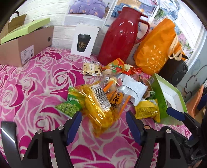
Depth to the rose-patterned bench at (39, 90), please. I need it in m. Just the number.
0.157
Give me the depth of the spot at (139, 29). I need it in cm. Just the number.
28.9
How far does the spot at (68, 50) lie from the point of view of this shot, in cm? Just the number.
32.6
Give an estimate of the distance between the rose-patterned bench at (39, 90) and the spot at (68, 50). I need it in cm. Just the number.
26.1
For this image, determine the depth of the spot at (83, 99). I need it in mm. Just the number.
164
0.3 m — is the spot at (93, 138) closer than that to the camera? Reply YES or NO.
YES
